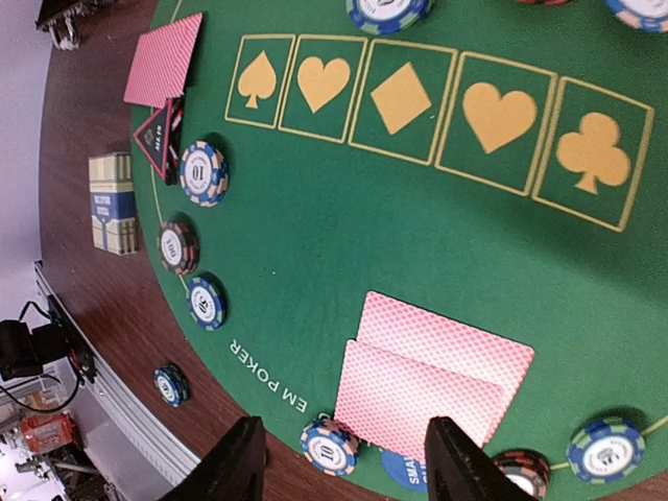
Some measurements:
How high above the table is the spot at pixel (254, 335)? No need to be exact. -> 0 centimeters
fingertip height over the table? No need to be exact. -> 9 centimeters
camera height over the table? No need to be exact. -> 16 centimeters
